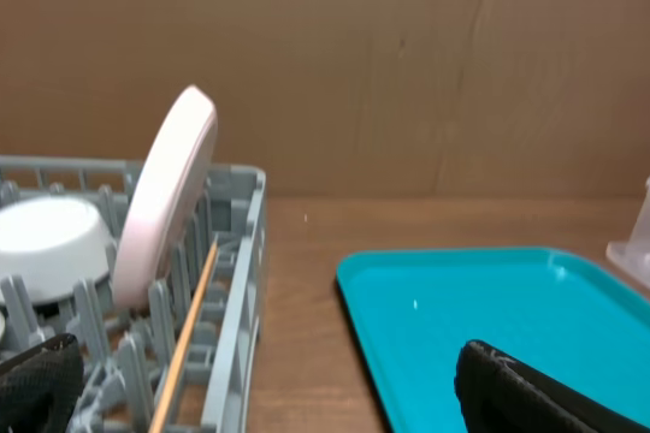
**to reach the teal tray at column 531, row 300 do the jaws go right?**
yes

**Looking down the gripper's axis, how far ahead of the tips is the teal tray?**
259 mm or so.

